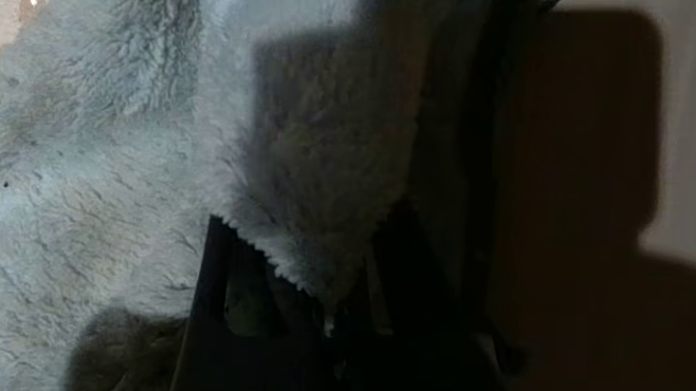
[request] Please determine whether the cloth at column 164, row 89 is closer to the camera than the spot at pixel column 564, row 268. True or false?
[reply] True
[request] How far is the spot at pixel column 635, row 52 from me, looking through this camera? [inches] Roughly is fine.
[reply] About 6 in
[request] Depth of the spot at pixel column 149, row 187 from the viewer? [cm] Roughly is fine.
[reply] About 12 cm
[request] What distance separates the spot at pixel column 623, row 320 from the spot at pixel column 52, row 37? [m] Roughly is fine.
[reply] About 0.13 m
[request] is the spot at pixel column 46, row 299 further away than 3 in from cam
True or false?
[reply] True
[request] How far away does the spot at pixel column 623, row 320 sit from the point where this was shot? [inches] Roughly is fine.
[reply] About 6 in
